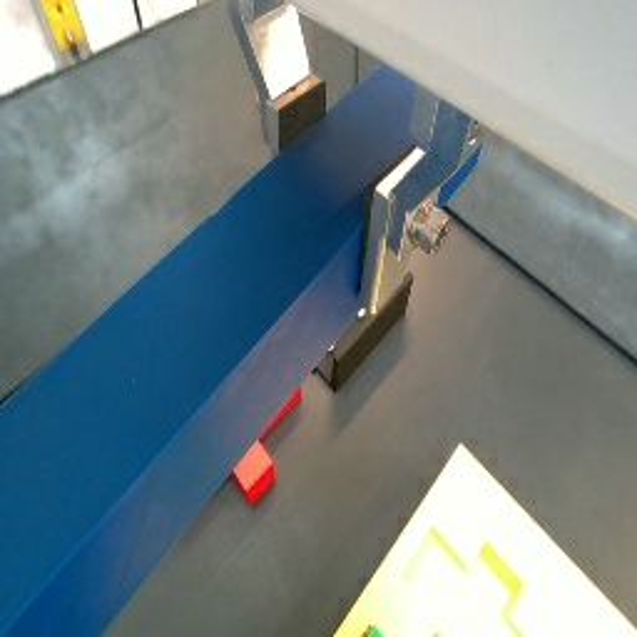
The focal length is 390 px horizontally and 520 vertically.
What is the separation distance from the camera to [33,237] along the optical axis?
1.345 feet

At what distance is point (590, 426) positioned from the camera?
39.1cm

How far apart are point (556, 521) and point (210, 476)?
1.165 feet

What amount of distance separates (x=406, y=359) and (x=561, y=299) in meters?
0.20

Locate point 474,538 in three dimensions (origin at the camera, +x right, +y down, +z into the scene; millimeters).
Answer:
(124, 124, 293)

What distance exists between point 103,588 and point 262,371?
0.06m

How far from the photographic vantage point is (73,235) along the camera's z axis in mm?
429

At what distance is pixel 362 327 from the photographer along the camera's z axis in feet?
1.29

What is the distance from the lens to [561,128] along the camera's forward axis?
0.06 metres

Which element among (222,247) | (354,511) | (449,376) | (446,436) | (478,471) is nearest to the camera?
(222,247)

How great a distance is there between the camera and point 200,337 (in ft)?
0.36

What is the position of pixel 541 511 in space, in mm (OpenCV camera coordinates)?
(211, 131, 353)

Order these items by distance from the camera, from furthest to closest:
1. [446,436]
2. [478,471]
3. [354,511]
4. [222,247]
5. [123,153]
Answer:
[123,153]
[446,436]
[354,511]
[478,471]
[222,247]

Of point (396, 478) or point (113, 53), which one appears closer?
point (396, 478)

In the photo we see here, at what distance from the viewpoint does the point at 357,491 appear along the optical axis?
36.3 centimetres

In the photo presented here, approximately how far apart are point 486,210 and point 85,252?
0.49 m

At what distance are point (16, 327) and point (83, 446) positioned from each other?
40.4 centimetres

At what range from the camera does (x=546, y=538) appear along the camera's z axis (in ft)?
0.96

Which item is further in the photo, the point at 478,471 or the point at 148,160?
the point at 148,160

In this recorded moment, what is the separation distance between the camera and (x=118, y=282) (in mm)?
455

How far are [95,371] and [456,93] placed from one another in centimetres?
9.9

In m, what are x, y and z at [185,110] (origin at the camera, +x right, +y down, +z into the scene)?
(-0.156, -0.196, 0.481)
